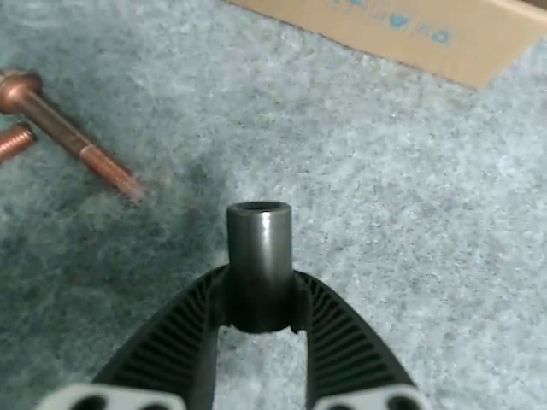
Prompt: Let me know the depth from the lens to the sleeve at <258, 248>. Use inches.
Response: About 4.4 inches

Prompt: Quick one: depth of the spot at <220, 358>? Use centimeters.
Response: About 14.9 centimeters

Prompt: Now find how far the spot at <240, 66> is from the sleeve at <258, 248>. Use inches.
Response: About 4.3 inches

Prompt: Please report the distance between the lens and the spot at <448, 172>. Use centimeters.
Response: About 19.4 centimeters

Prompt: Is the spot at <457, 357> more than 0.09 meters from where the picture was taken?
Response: Yes

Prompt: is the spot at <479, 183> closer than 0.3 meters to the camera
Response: Yes

